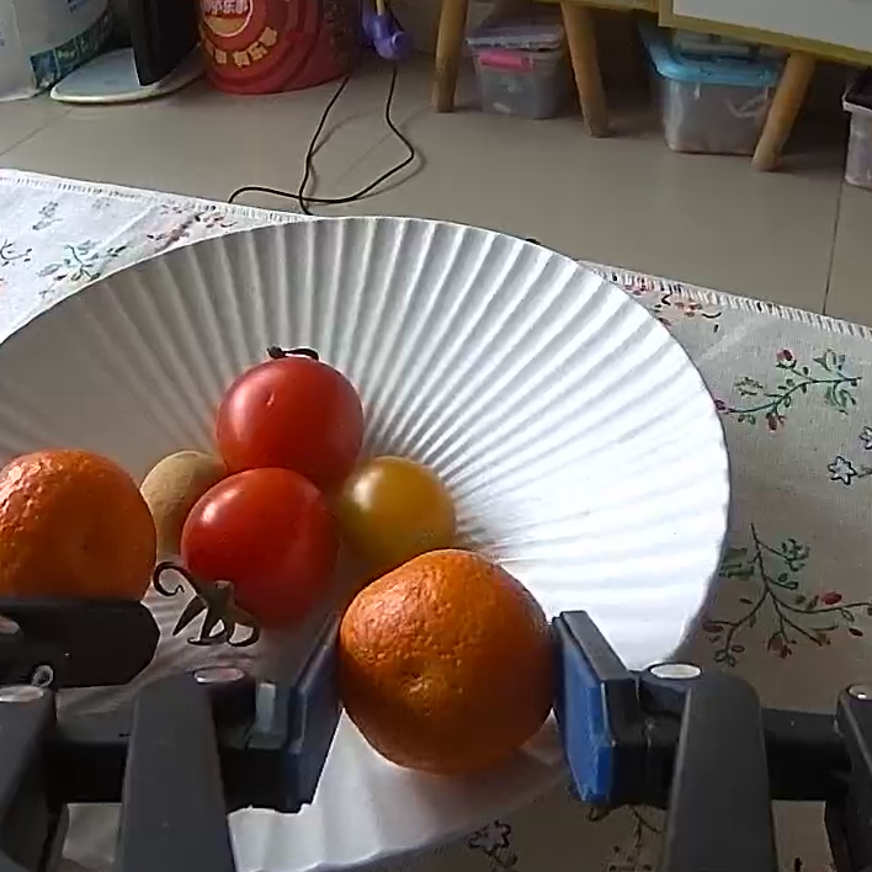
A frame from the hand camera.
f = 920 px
Question: Quick one: depth of the red tomato at (256,532)?
[A] 19.6 centimeters
[B] 33.5 centimeters
Answer: A

Question: Quick one: depth of the white ribbed plate?
[A] 25.1 centimeters
[B] 45.8 centimeters
Answer: A

Question: Quick one: depth of the orange at (448,654)?
[A] 8.3 centimeters
[B] 12.9 centimeters
Answer: B

Question: The red tomato at (256,532) — how wide is it in reality?
[A] 3.4 centimeters
[B] 6.2 centimeters
Answer: A

